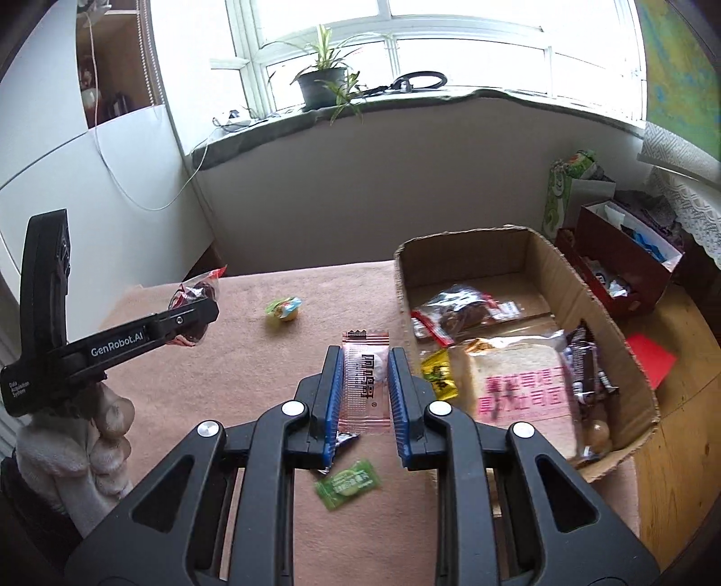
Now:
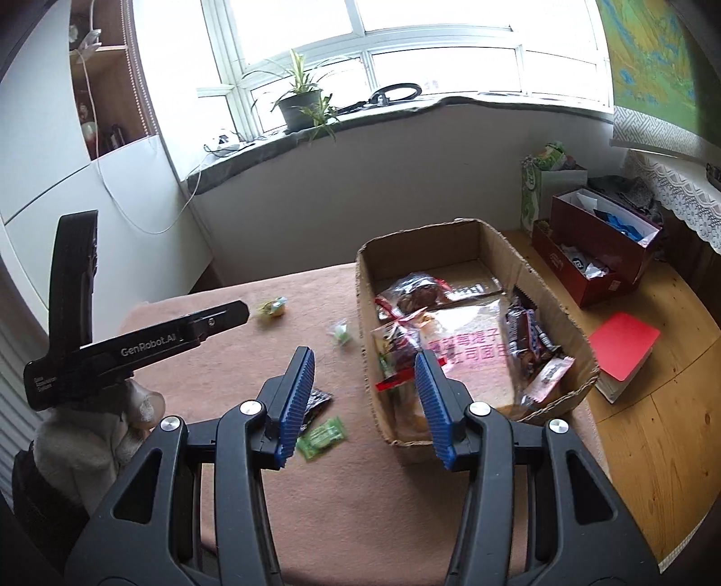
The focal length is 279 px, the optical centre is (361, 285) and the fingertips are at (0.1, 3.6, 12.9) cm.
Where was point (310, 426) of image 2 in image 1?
[332, 468]
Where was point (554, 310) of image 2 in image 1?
[615, 347]
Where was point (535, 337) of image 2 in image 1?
[597, 377]
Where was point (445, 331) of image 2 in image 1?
[505, 366]
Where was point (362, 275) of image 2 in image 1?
[401, 283]
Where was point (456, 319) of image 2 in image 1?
[515, 350]
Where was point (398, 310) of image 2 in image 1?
[441, 329]
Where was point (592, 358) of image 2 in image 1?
[652, 406]
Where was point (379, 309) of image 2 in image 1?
[417, 324]
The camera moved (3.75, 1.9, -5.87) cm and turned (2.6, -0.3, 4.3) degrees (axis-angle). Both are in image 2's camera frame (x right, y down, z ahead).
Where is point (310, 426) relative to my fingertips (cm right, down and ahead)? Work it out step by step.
Match in image 1: (332, 468)
Lens distortion: too large to triangulate
Depth by eye ≈ 23.4 cm
Right of the camera ≈ -4.8 cm
Down from the camera ≈ 13.3 cm
Offset = (right, down, depth) − fingertips = (-4.8, 13.3, 23.4) − (0.1, 3.6, 12.9) = (-4.9, 9.7, 10.5) cm
Is that point where the fingertips would close? no
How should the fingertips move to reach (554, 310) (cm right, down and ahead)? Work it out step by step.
Match in image 1: (615, 347)
Lens distortion: too large to triangulate
Depth by eye ≈ 20.3 cm
Right of the camera ≈ 17.0 cm
Down from the camera ≈ 2.3 cm
Offset = (right, down, depth) − fingertips = (17.0, 2.3, 20.3) − (0.1, 3.6, 12.9) = (16.9, -1.3, 7.4) cm
Is that point where the fingertips would close? no
